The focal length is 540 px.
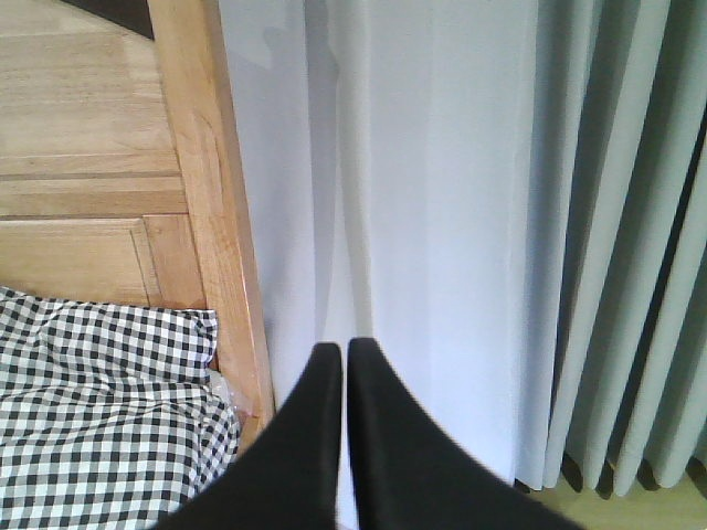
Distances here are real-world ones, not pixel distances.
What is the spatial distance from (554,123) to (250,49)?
44.2 centimetres

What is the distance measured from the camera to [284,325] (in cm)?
92.6

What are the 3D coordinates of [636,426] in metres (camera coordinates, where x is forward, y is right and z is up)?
(1.047, 0.557, -0.349)

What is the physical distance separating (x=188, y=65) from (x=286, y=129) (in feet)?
0.745

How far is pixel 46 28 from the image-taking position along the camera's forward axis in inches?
23.95

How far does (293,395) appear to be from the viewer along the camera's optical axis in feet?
0.303

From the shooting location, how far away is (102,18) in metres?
0.599

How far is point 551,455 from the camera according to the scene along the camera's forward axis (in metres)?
1.110

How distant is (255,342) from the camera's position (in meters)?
0.751

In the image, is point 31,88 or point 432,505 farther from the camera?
point 31,88

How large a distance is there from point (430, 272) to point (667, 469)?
714 mm

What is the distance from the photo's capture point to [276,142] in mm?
796

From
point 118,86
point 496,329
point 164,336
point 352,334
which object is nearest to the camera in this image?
point 118,86

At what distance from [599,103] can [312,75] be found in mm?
429

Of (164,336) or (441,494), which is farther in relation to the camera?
(164,336)

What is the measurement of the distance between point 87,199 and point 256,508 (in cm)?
70.4

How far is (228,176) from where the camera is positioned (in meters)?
0.646

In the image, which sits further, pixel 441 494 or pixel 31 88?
pixel 31 88

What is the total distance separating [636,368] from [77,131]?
999 mm

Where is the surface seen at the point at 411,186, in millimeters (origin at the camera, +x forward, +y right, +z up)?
(790, 100, 81)

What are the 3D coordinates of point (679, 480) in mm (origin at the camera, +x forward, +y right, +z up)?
(1190, 728, -515)

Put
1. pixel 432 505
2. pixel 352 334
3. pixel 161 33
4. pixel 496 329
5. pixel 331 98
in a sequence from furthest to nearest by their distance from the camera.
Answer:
pixel 352 334 → pixel 496 329 → pixel 331 98 → pixel 161 33 → pixel 432 505

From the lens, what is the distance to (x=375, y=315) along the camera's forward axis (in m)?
0.879
